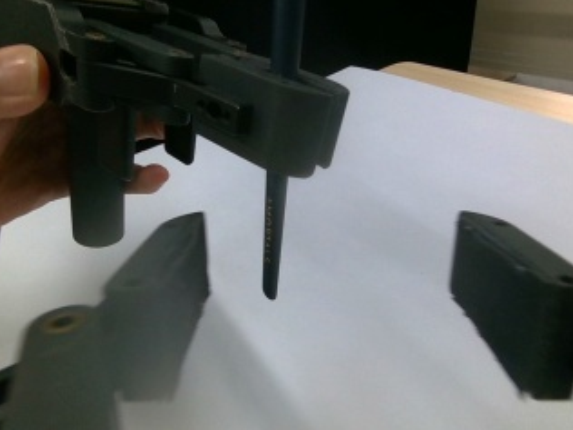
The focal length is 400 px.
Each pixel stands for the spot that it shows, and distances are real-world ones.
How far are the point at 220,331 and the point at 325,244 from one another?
0.097 meters

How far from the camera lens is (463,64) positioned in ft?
4.274

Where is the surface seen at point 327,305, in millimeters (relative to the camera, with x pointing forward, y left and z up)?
(245, -26, -56)

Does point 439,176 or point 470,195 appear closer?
point 470,195

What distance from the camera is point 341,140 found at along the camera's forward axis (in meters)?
0.417

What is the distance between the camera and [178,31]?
15.2cm

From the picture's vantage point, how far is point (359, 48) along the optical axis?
50.40 inches

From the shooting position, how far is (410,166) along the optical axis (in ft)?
1.154

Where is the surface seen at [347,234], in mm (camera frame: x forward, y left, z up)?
(295, -46, -15)

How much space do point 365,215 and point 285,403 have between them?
15.8 centimetres

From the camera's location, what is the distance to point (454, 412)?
18.0 centimetres

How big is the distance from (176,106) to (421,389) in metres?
0.171

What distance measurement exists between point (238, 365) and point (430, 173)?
223mm

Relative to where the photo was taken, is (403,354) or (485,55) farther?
(485,55)

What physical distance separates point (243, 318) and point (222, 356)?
0.092 feet

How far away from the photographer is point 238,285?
0.277 metres

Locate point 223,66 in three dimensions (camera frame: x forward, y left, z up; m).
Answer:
(0.102, 0.016, 0.039)

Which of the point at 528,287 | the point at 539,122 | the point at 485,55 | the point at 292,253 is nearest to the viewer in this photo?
the point at 528,287

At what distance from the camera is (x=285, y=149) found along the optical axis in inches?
3.84

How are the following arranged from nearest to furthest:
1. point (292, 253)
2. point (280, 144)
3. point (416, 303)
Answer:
point (280, 144) < point (416, 303) < point (292, 253)

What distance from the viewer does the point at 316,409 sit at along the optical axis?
7.69 inches

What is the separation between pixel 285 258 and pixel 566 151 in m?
0.249

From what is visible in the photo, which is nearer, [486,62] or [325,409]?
[325,409]
